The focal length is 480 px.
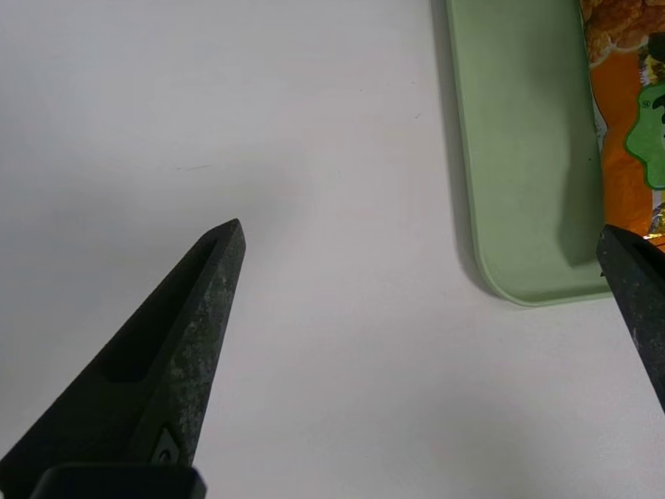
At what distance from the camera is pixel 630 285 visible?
0.101 meters

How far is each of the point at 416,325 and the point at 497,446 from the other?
0.284 feet

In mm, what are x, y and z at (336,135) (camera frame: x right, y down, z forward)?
(3, -64, 271)

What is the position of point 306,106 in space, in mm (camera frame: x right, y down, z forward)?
(-14, -80, 270)

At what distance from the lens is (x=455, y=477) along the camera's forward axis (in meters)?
0.264

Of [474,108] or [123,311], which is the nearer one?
[123,311]

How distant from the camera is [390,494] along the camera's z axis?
260 millimetres

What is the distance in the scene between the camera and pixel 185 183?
260 mm

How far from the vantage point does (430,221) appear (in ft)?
0.896

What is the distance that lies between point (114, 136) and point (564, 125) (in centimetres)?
25.9

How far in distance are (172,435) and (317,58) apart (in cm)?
23.7

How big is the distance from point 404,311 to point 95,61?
21.1 cm

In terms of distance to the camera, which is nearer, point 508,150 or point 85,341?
point 85,341

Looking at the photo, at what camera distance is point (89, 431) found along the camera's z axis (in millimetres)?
71

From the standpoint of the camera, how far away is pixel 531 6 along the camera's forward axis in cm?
28.8

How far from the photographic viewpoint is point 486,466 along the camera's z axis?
26.6 centimetres

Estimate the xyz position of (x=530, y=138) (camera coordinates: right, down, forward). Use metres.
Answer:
(0.122, -0.068, 0.281)

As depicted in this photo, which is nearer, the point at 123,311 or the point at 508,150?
the point at 123,311

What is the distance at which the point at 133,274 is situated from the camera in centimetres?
25.4

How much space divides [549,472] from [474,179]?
18.1 cm

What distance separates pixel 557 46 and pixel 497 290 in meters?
0.161
